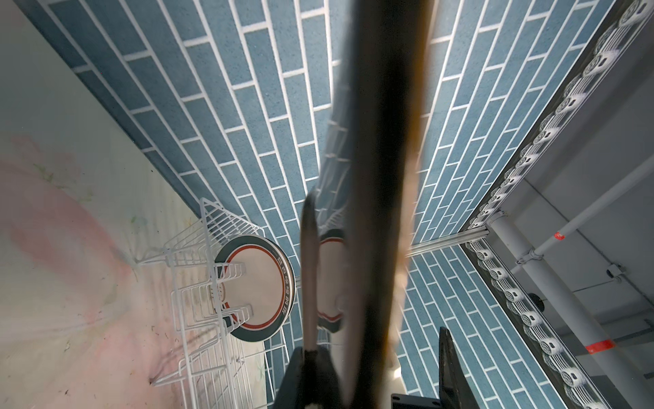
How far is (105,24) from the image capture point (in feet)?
0.929

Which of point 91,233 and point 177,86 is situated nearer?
point 91,233

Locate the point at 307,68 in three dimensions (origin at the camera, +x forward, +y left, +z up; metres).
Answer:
(0.366, 0.017, 0.231)

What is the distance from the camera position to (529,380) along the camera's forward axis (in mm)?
684

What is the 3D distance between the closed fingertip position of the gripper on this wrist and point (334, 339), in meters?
0.019

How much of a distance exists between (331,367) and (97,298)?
306mm

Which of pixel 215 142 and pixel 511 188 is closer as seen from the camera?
pixel 215 142

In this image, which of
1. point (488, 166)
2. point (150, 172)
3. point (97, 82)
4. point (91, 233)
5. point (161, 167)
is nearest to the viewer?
point (91, 233)

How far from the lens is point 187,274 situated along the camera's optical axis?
42.7 cm

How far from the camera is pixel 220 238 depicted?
0.606 m

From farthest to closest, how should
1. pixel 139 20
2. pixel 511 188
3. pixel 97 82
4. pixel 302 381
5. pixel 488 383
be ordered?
1. pixel 511 188
2. pixel 488 383
3. pixel 97 82
4. pixel 139 20
5. pixel 302 381

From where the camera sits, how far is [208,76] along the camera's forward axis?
0.346 metres

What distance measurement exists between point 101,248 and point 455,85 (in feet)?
2.019

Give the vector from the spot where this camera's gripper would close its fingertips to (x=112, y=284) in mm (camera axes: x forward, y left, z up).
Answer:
(180, 246, -16)

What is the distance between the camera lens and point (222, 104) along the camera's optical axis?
378 mm

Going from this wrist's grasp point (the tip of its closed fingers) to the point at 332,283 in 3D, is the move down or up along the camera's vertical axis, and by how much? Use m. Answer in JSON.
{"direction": "up", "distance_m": 0.030}

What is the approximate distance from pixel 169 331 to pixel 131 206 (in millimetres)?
183

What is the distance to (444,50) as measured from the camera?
39.0 centimetres

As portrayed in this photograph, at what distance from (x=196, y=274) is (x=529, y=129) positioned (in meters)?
0.841

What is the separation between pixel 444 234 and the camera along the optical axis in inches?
36.36

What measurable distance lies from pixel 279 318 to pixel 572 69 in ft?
2.468

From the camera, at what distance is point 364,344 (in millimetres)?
64

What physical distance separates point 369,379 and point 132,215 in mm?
389

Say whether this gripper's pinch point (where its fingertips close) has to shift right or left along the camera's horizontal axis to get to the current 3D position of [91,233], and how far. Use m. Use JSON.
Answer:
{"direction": "left", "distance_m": 0.259}

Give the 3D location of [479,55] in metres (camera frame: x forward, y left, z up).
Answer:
(0.409, -0.288, 0.280)

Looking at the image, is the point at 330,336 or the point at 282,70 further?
the point at 282,70

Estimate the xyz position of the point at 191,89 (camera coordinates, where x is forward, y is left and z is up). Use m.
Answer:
(0.354, 0.195, 0.194)
